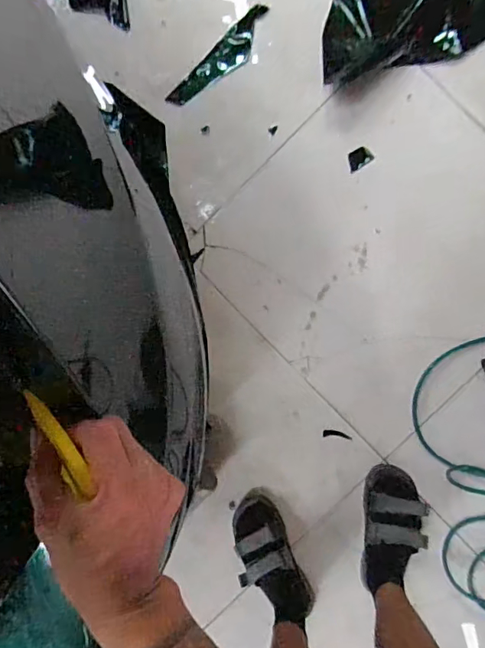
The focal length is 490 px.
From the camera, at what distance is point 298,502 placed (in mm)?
1006

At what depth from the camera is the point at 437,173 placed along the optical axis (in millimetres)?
970

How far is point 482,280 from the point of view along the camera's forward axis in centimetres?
94.5

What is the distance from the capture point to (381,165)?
983 millimetres

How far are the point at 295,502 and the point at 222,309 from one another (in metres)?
0.423

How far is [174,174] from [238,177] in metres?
0.132

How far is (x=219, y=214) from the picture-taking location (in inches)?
39.85

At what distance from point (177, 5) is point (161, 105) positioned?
21.1 cm

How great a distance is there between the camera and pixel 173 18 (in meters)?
1.020

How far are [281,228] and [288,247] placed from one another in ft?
0.131

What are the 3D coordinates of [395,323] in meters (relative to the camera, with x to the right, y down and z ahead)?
(0.306, -0.001, 0.980)

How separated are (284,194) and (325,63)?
0.265 metres

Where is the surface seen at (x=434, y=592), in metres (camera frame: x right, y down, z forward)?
(0.379, 0.530, 0.973)

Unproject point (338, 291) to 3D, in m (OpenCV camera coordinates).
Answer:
(0.191, -0.065, 0.981)

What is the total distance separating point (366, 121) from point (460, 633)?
102.2 cm

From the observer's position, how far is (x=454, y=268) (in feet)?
3.136

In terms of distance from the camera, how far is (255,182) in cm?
100.6

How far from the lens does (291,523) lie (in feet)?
3.290
